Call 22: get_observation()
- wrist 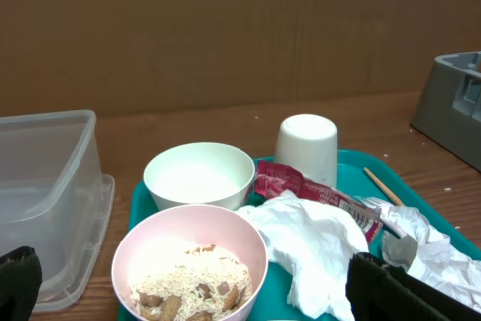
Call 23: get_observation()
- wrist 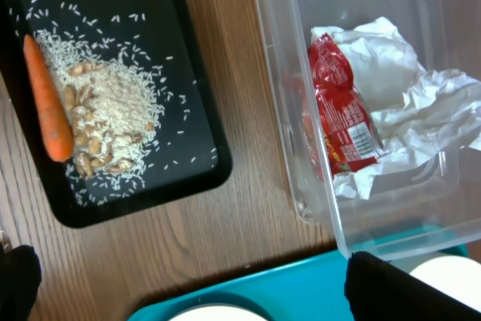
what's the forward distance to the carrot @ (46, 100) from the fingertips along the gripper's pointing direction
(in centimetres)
24.1cm

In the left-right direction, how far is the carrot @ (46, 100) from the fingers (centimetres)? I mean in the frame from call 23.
14.9cm to the left

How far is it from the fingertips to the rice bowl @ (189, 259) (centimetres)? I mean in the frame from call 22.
20.1cm

